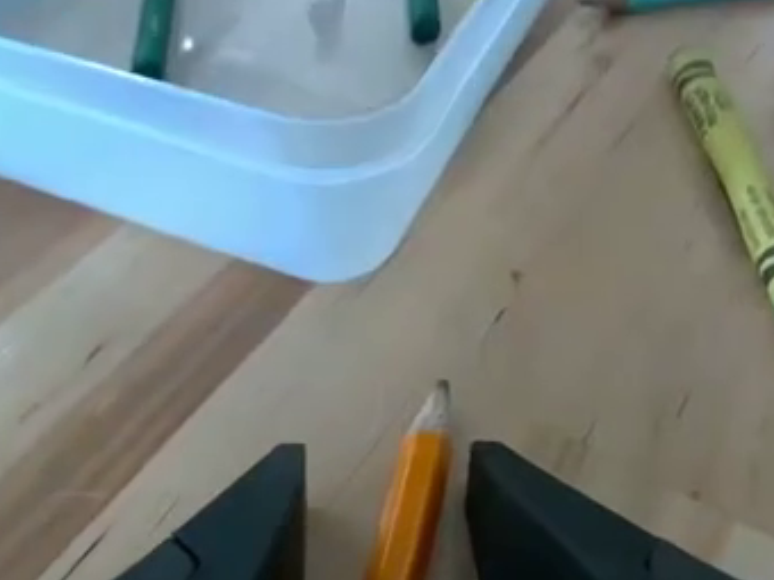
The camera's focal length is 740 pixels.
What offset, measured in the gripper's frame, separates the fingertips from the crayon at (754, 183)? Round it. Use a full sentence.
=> In the tool frame, the crayon at (754, 183) is offset from the fingertips by 7 cm right, 4 cm up and 4 cm forward.
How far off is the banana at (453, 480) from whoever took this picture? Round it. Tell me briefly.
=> This photo doesn't show any banana.
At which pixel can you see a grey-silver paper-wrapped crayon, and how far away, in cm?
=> I can't see the grey-silver paper-wrapped crayon here.
